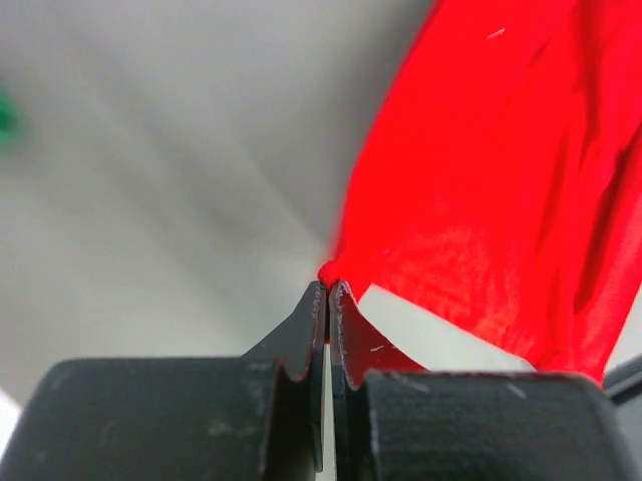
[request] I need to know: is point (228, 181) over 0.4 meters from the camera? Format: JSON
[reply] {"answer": false}
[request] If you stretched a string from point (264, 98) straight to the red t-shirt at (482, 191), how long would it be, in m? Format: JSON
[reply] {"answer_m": 0.176}
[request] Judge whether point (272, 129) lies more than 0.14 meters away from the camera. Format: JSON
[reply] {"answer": true}
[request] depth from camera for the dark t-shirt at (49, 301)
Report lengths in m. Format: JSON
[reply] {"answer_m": null}
